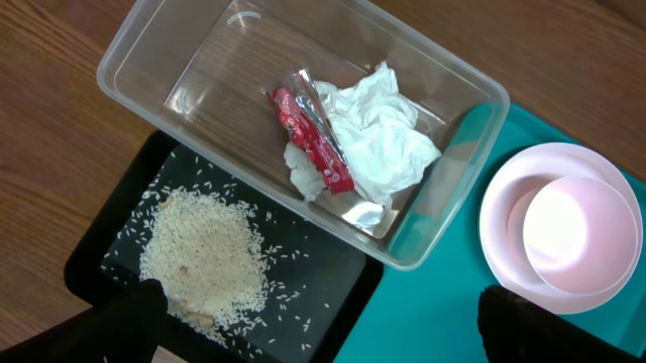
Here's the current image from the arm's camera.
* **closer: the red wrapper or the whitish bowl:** The red wrapper
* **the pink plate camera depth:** 36.5 centimetres
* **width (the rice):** 13.6 centimetres
